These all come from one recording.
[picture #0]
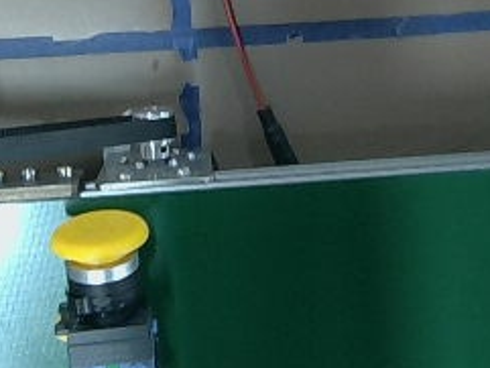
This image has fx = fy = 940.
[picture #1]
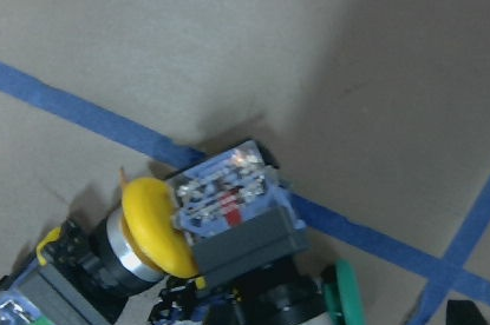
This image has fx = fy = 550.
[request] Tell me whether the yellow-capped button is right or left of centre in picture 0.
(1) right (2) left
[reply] (2) left
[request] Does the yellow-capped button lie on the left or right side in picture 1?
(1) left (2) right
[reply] (1) left
